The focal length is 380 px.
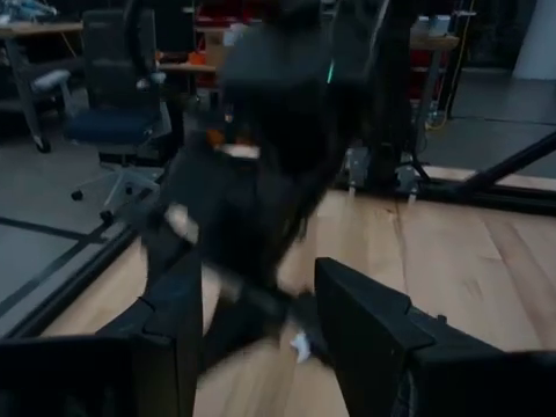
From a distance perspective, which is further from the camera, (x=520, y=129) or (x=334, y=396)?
(x=520, y=129)

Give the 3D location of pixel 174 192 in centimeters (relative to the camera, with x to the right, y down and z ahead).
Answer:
(-5.8, -0.9, 20.5)

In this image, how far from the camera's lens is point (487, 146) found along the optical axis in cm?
354.9

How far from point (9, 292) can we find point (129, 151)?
3.581 feet

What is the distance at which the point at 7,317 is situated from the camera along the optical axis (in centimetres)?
155.2

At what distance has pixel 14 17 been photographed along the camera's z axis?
361.5 centimetres

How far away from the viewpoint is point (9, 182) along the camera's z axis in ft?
9.179

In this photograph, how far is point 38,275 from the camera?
1.819 meters

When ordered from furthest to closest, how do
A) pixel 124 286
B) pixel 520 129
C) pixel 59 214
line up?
pixel 520 129 → pixel 59 214 → pixel 124 286

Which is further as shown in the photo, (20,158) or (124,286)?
(20,158)

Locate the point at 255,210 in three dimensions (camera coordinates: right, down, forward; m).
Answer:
(-0.012, 0.001, 0.192)

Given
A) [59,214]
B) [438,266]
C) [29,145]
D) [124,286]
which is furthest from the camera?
[29,145]

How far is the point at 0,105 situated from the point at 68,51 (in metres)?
0.869

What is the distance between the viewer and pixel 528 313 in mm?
464

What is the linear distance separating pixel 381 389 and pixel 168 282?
0.159 feet

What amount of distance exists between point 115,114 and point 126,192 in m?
0.570

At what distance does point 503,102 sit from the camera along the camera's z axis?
5.000m

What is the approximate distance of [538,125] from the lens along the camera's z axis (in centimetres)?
422.8

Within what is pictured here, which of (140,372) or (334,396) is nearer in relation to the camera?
(140,372)

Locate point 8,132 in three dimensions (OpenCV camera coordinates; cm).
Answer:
(-278.0, -78.5, 362.6)

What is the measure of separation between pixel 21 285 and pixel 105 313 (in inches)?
68.20

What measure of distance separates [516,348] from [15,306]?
1.920m

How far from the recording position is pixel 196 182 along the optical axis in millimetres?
199
